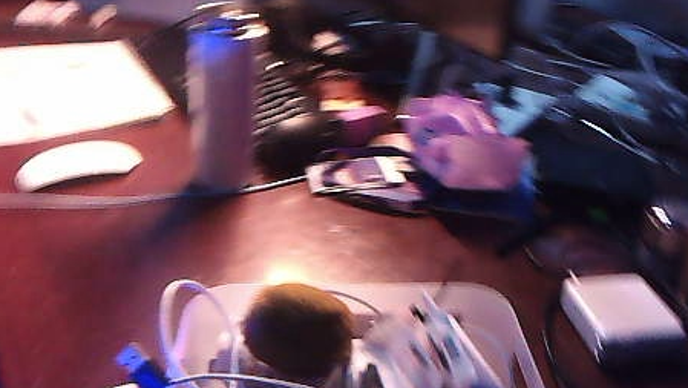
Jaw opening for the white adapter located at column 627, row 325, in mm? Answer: 91 millimeters
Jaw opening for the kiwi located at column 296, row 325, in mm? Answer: 68 millimeters
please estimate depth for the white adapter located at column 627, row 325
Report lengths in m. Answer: 0.580 meters
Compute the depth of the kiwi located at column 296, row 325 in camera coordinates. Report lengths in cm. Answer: 43.2 centimeters
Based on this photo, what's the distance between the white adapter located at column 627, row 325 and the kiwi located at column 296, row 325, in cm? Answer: 29.3 centimeters
